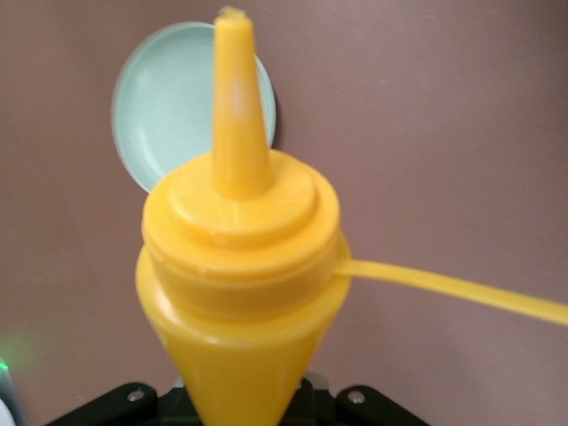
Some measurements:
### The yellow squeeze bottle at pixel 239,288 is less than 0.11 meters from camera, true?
Yep.

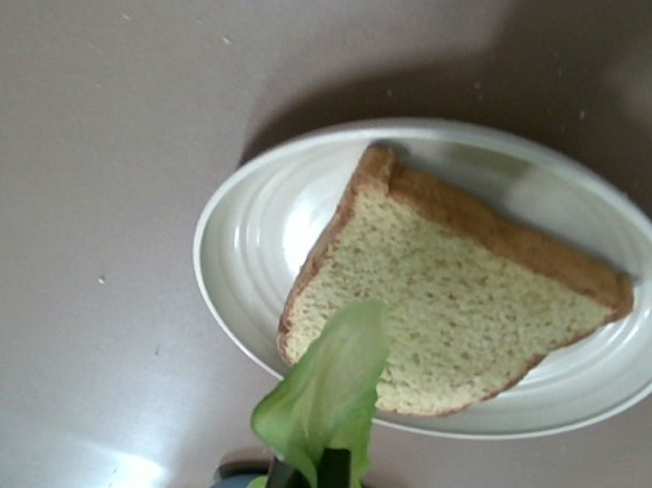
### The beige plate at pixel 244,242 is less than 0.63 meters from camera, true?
Yep.

